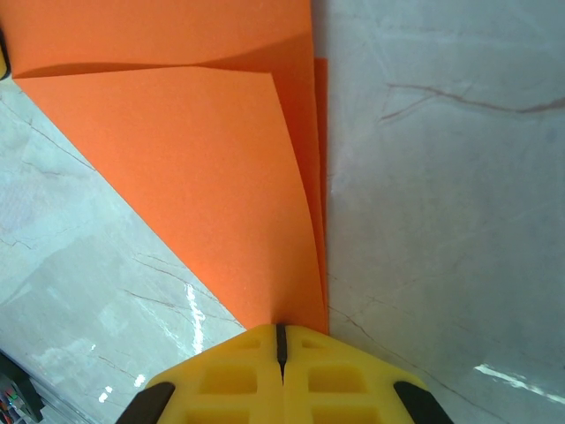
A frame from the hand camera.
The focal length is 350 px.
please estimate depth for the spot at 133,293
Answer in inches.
5.0 inches
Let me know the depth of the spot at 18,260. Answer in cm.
17.7 centimeters
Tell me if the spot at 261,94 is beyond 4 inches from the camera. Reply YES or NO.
NO
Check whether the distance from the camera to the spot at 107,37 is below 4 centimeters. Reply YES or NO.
NO
